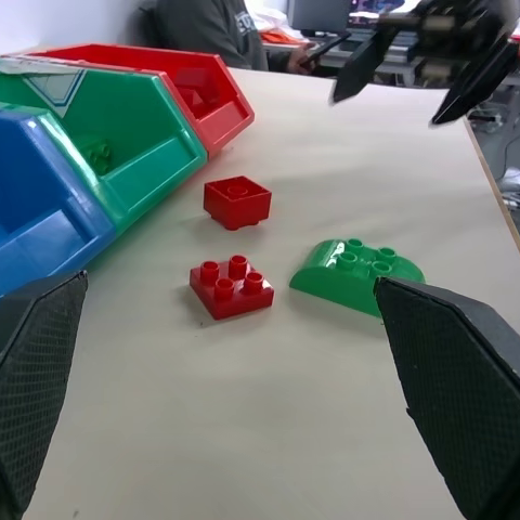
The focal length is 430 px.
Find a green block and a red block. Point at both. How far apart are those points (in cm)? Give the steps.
Green block: at (340, 270), depth ≈ 23.2 cm
Red block: at (230, 287), depth ≈ 22.6 cm
Gap across the image ≈ 6.1 cm
Depth gap = 23.2 - 22.6 = 0.6 cm
Distance = √(gap across the image² + depth gap²) = √(6.1² + 0.6²) = 6.1 cm
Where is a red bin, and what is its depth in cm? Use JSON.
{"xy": [198, 80], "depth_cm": 35.0}
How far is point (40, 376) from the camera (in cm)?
7.3
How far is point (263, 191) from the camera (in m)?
0.303
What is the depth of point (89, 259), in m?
0.185
